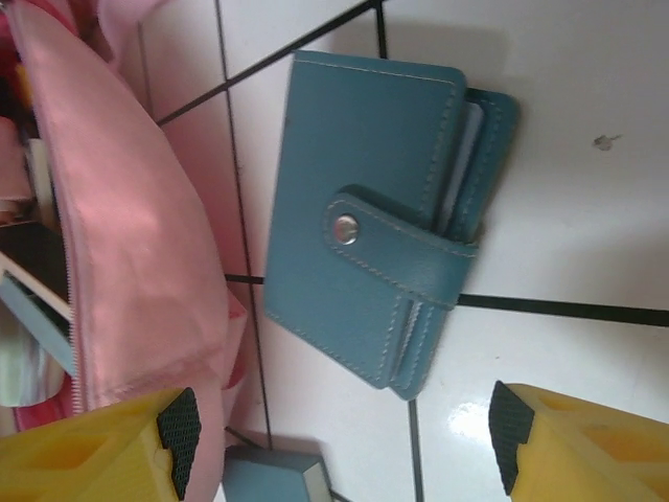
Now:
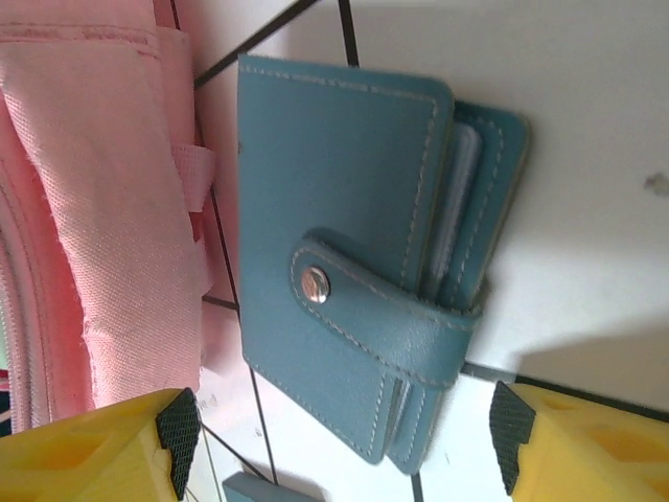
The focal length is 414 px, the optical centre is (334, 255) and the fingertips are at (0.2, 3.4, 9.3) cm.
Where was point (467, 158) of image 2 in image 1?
[474, 127]
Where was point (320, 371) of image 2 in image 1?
[339, 312]
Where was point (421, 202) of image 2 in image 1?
[439, 159]
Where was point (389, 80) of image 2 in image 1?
[419, 68]
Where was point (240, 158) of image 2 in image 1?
[287, 131]
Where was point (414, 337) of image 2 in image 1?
[426, 264]
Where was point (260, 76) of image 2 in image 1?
[314, 66]
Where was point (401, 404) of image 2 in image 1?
[410, 327]
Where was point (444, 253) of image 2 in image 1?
[452, 201]
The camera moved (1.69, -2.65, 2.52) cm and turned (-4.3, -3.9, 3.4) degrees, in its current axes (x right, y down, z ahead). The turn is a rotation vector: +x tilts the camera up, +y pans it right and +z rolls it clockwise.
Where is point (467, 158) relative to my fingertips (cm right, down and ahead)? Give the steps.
Same point in image 1: (474, 127)
Lens distortion: small
With the camera's turn undone = (474, 127) rotated by (4.3, 3.9, -3.4) degrees = (501, 79)
Parallax in y = 79 - 158 = -79 px
Pixels from centre = 79 - 255 = -176 px
Depth = (focal length * move down - pixels from centre * move ahead) / parallax = (414 * (-2.65) - (-176) * 2.52) / (-79) = (-1097.1 - (-443.52)) / (-79) = -653.58 / (-79) = 8.3 cm
Right of the camera = (x - centre x) * depth / focal length = (467 - 334) * 8.3 / 414 = 2.7 cm
Down from the camera = (y - centre y) * depth / focal length = (158 - 255) * 8.3 / 414 = -1.9 cm
From the fingertips = (right, down, depth) - fingertips = (2.7, -1.9, 8.3) - (0.2, 3.4, 9.3) = (2.5, -5.3, -1.0) cm
Is that point where the fingertips would close? no
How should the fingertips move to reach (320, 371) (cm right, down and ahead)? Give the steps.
Same point in image 1: (339, 312)
Lens distortion: small
With the camera's turn undone = (339, 312) rotated by (4.3, 3.9, -3.4) degrees = (370, 280)
Parallax in y = 280 - 371 = -91 px
Pixels from centre = 280 - 255 = 25 px
Depth = (focal length * move down - pixels from centre * move ahead) / parallax = (414 * (-2.65) - 25 * 2.52) / (-91) = (-1097.1 - 63) / (-91) = -1160.1 / (-91) = 12.7 cm
Right of the camera = (x - centre x) * depth / focal length = (320 - 334) * 12.7 / 414 = -0.4 cm
Down from the camera = (y - centre y) * depth / focal length = (371 - 255) * 12.7 / 414 = 3.6 cm
From the fingertips = (right, down, depth) - fingertips = (-0.4, 3.6, 12.7) - (0.2, 3.4, 9.3) = (-0.6, 0.2, 3.4) cm
Is that point where the fingertips would close? no
